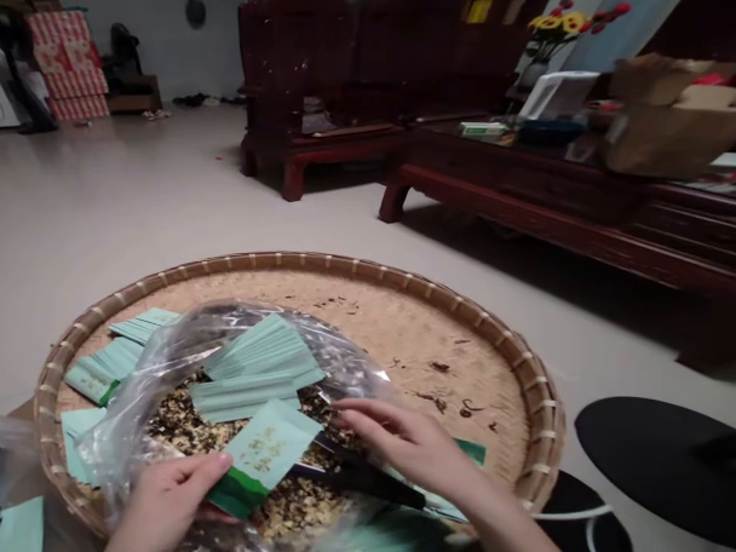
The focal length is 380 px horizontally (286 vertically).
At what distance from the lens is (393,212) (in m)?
1.988

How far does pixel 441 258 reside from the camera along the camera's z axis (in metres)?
1.953

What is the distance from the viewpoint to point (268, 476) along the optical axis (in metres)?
0.280

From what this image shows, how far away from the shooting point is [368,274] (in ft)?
2.593

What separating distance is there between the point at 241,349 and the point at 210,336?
0.051 metres

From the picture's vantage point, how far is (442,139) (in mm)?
1794

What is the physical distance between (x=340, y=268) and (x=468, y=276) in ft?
3.777

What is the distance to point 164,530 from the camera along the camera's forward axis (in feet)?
0.696

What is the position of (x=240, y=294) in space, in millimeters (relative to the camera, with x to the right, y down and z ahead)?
(-258, 49, 740)

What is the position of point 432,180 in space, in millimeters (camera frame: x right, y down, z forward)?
(225, -507, 1761)

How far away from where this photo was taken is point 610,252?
1.460m

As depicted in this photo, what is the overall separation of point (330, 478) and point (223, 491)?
0.461 ft

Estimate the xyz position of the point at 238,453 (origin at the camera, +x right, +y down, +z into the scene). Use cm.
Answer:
(-10.3, 19.5, 28.1)

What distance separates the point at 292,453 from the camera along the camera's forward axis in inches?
11.67

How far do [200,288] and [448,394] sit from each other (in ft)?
1.637

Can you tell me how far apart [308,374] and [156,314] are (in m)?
0.377

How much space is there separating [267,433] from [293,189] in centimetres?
191.2

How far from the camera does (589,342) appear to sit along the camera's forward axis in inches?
59.84
